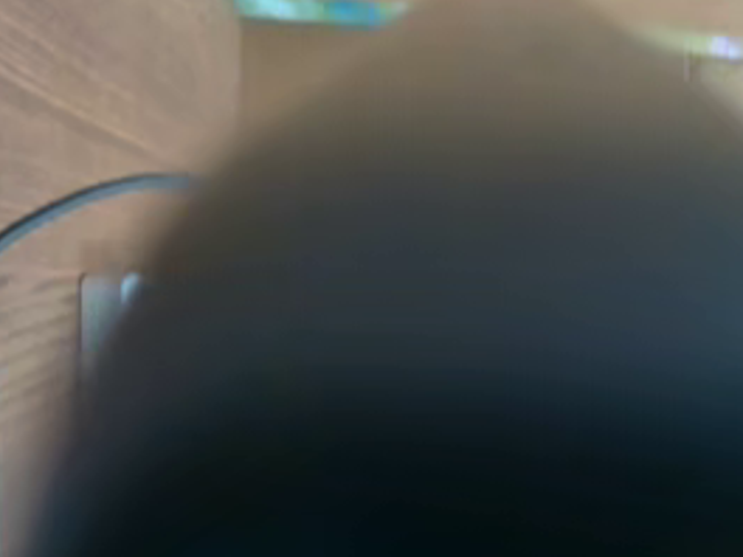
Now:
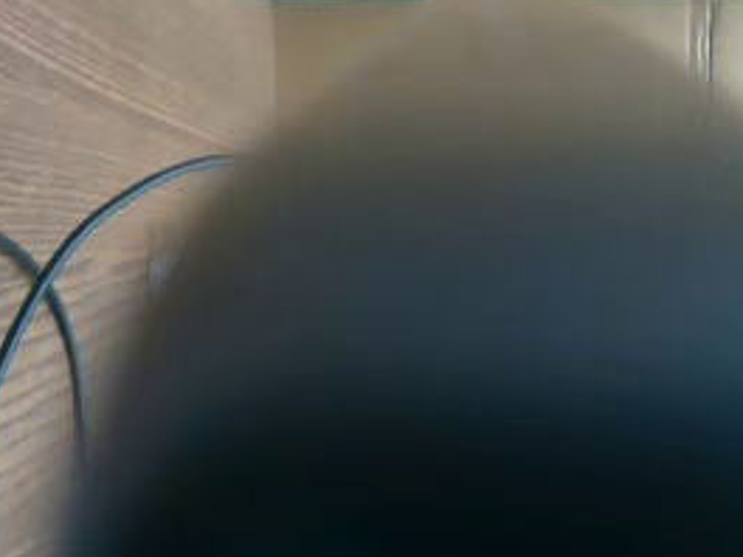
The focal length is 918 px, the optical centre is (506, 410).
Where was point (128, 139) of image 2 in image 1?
[66, 148]
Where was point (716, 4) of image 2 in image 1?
[694, 65]
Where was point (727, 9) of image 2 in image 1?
[706, 71]
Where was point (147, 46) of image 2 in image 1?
[99, 51]
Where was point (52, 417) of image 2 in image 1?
out of view
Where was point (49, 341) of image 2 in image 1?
out of view
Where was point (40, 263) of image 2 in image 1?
out of view
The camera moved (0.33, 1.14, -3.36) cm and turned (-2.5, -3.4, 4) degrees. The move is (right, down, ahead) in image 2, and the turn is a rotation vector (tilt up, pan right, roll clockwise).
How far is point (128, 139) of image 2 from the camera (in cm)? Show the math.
Same point in image 1: (66, 148)
Lens distortion: small
Corrected for the turn = (66, 148) rotated by (2.5, 3.4, -4) degrees = (108, 141)
Parallax in x = 108 - 128 = -20 px
Pixels from centre = 108 - 506 = -398 px
Depth = (focal length * move right - pixels from centre * move ahead) / parallax = (918 * 0.33 - (-398) * (-3.36)) / (-20) = (302.94 - 1337.28) / (-20) = -1034.34 / (-20) = 51.7 cm
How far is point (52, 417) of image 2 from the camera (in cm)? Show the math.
Same point in image 1: out of view, so can't triangulate
Depth by eye ~ 42.5 cm
